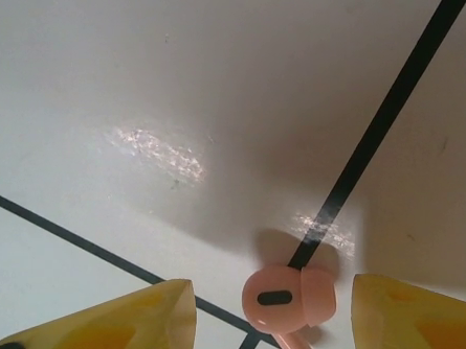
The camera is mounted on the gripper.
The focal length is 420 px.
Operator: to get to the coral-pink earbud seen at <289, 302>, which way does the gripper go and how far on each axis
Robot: Looks like 0.004 m right, 0.001 m down and 0.000 m forward.
